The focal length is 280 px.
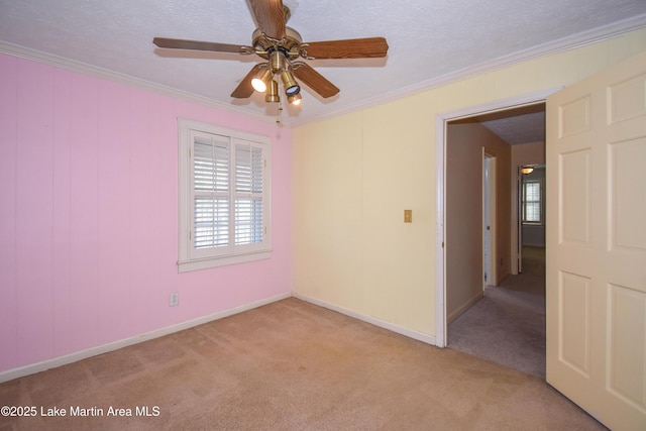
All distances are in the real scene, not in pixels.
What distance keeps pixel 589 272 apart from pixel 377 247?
1739 millimetres

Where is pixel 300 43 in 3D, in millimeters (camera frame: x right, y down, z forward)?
(-117, -881, 1446)

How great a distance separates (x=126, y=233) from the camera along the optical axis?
265cm

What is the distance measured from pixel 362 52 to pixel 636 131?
1.54m

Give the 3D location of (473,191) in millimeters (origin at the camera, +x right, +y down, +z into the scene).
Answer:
(2108, -338, 3938)

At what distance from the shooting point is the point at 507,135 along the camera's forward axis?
4.75m

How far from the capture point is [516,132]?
454 centimetres

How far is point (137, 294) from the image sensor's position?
2721 millimetres

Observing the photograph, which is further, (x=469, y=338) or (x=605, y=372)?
(x=469, y=338)

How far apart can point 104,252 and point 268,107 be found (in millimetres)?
2248

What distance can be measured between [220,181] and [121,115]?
42.6 inches

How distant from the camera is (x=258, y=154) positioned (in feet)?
12.1

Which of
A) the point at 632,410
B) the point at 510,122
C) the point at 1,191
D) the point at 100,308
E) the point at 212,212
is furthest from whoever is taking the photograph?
the point at 510,122

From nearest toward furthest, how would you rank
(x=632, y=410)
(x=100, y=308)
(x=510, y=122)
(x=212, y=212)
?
(x=632, y=410) < (x=100, y=308) < (x=212, y=212) < (x=510, y=122)

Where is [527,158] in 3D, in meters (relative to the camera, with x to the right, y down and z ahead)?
(3.89, -1.08, 5.36)

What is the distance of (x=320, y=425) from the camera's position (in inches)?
66.2

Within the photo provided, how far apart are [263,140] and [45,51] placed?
2.08 metres

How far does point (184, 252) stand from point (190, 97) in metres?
1.65

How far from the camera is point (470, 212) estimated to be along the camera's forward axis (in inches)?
151

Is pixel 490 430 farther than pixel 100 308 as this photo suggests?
No

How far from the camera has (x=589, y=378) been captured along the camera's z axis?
1751 millimetres

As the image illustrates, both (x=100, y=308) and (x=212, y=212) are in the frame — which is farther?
(x=212, y=212)

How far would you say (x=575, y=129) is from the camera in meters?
1.84
